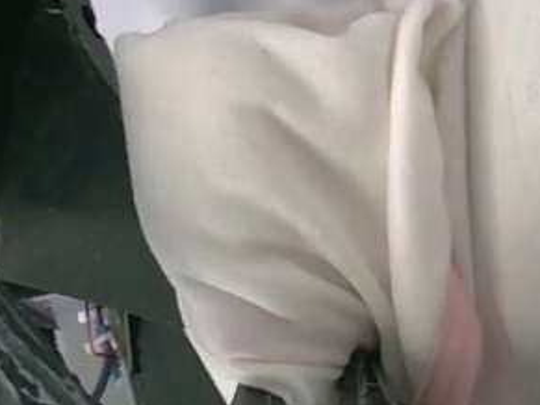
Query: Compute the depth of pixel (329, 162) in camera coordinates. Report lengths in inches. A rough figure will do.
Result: approx. 5 in
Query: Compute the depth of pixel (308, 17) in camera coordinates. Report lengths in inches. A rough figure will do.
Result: approx. 5 in
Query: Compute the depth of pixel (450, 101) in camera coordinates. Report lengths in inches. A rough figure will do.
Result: approx. 5 in
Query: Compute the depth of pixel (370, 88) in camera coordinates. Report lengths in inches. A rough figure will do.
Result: approx. 5 in
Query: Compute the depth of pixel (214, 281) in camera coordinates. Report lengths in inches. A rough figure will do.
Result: approx. 5 in
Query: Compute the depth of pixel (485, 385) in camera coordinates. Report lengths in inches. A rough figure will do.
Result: approx. 5 in
